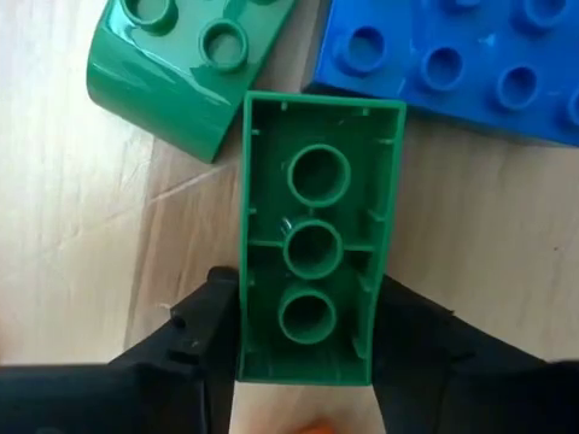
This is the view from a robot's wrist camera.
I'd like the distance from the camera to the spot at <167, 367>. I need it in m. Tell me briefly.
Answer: In camera coordinates, the spot at <167, 367> has a depth of 0.06 metres.
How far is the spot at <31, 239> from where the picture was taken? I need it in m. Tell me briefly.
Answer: Relative to the camera, the spot at <31, 239> sits at a depth of 0.09 metres.
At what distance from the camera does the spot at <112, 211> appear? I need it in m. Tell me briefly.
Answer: The distance between the lens and the spot at <112, 211> is 0.09 metres.
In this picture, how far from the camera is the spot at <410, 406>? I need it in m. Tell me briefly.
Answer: The spot at <410, 406> is at a depth of 0.07 metres.
